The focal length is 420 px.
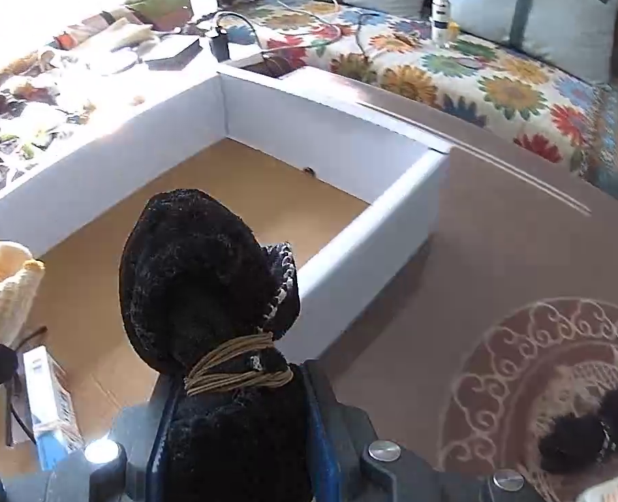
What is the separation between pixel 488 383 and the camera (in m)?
0.312

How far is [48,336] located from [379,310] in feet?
1.012

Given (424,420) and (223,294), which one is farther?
(424,420)

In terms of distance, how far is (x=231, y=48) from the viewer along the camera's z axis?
2.996 ft

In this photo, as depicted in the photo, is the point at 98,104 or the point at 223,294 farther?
the point at 98,104

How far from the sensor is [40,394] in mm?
252

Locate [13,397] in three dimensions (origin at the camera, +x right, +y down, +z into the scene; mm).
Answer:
(-249, 127, 278)

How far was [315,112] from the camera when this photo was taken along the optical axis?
0.425m

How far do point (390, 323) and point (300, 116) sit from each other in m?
0.239

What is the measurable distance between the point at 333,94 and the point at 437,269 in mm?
376

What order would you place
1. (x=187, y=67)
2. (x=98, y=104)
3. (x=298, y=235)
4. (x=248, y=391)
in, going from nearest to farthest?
(x=248, y=391) < (x=298, y=235) < (x=98, y=104) < (x=187, y=67)

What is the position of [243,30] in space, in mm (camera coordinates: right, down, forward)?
(-170, -649, 1105)

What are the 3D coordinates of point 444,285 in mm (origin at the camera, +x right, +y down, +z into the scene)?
(129, 31, 381)

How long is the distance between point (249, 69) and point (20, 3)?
3.280 ft

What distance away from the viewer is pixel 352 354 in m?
0.335

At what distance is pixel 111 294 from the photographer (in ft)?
1.213

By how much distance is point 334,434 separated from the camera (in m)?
0.087

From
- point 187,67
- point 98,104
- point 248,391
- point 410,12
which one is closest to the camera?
point 248,391

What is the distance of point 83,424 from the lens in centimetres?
27.9

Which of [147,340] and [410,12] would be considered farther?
[410,12]

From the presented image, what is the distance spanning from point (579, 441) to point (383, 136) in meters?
0.311

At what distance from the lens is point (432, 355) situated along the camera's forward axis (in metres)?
0.333

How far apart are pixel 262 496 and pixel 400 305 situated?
293 millimetres
